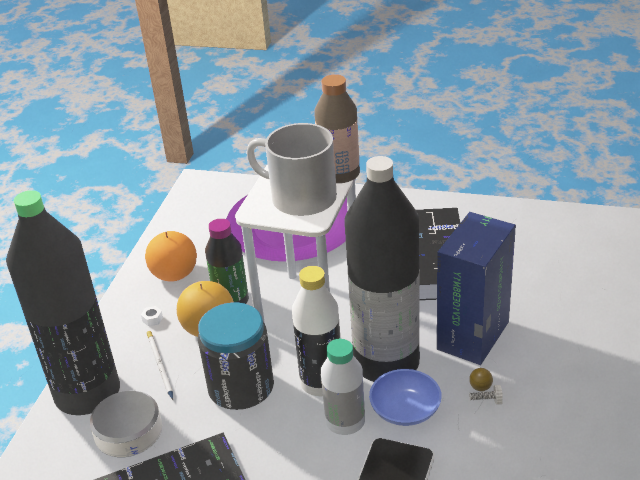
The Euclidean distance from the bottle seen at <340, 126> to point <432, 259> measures 29 cm.
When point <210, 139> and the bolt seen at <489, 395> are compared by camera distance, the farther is point <210, 139>.
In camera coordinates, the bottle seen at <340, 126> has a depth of 119 cm.
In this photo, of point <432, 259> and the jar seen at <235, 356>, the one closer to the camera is the jar seen at <235, 356>.
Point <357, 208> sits 111 cm from the camera.
